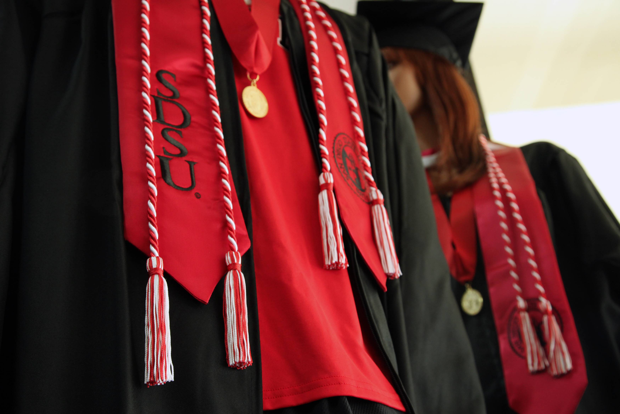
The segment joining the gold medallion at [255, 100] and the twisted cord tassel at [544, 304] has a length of 609 mm.
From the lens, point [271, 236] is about 918 mm away.
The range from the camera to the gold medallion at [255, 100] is 1003 mm.
